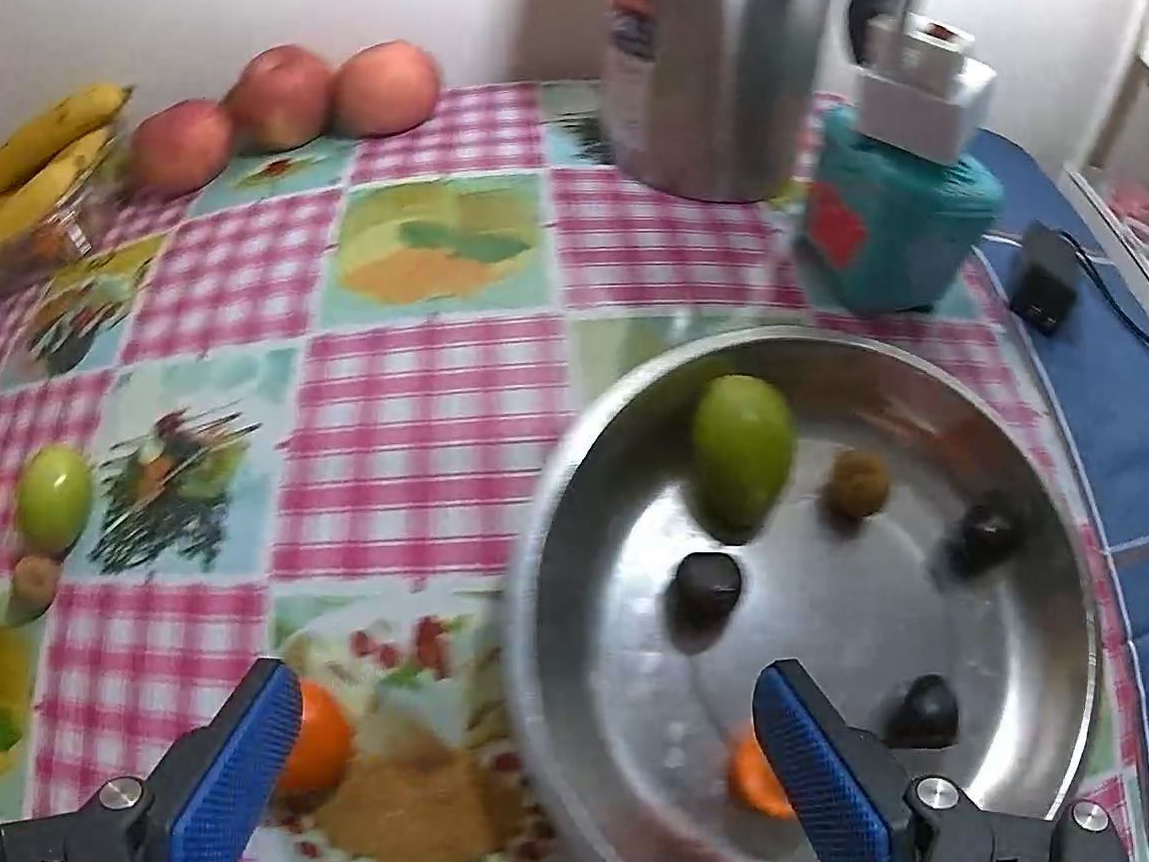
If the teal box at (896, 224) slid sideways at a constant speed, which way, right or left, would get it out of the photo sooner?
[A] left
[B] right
B
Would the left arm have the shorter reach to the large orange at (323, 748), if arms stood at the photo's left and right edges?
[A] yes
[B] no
A
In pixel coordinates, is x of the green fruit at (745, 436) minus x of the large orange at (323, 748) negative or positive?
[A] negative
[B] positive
B
